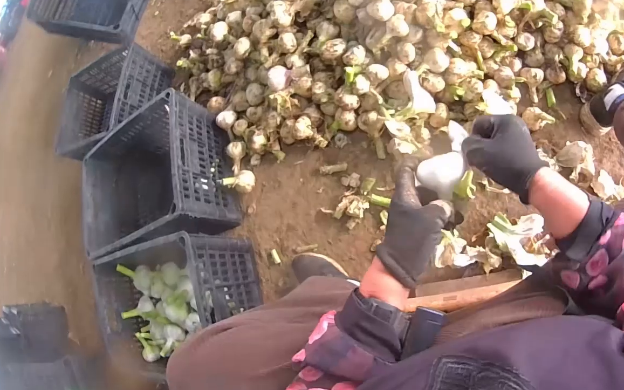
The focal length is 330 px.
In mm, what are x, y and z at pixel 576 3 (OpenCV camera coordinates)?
(546, -439, 465)

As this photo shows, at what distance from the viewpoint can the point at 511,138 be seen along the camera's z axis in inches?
12.16

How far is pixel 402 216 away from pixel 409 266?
54 millimetres

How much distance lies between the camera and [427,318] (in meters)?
0.319

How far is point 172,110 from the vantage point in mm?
698

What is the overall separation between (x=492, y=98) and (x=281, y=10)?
504mm

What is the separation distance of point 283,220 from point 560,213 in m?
0.618

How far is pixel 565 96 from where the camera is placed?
563 millimetres

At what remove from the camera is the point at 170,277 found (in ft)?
2.753

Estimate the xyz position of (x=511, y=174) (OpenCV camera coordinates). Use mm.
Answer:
(212, -22, 310)

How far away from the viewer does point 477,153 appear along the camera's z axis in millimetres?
326

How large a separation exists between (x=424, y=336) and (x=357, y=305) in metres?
0.080

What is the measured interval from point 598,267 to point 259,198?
2.369 feet

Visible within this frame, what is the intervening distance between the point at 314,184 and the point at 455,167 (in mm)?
460

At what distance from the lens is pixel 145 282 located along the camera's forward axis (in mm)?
883

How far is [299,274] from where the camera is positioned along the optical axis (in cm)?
73.7

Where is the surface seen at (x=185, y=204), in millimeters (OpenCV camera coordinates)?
(-263, 19, 648)

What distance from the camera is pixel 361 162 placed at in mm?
741
